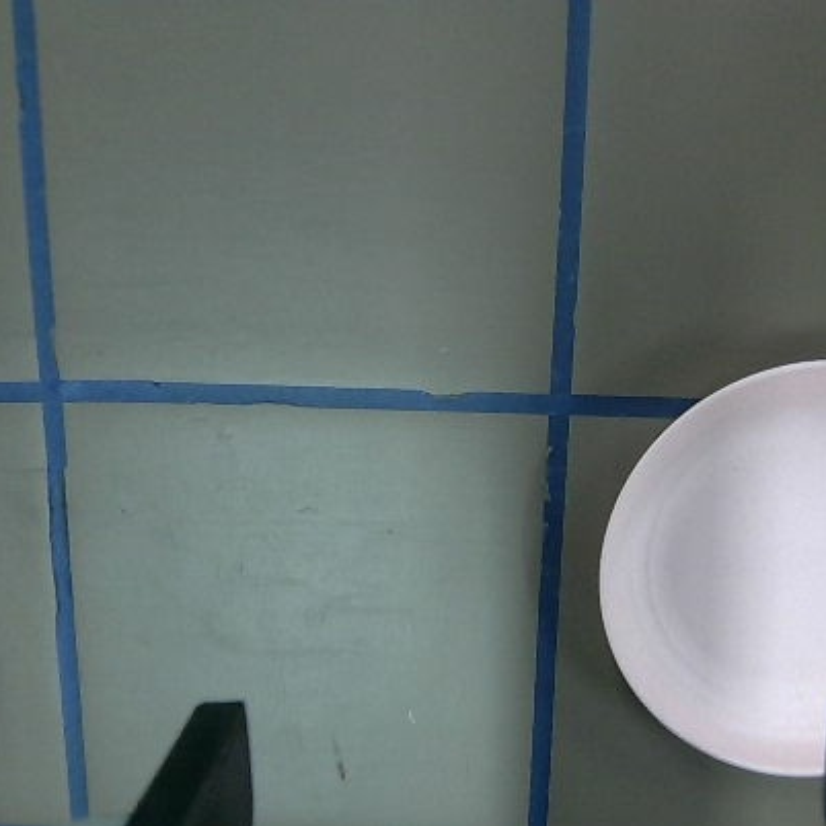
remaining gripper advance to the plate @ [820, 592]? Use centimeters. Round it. 29
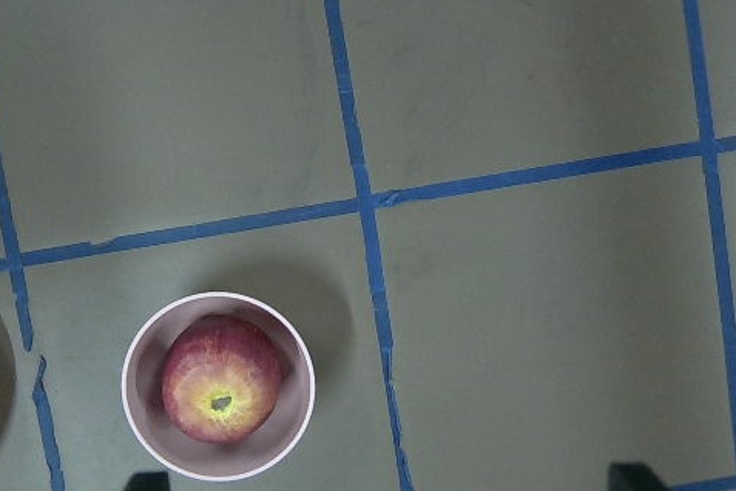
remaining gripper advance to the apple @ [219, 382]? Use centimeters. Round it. 27
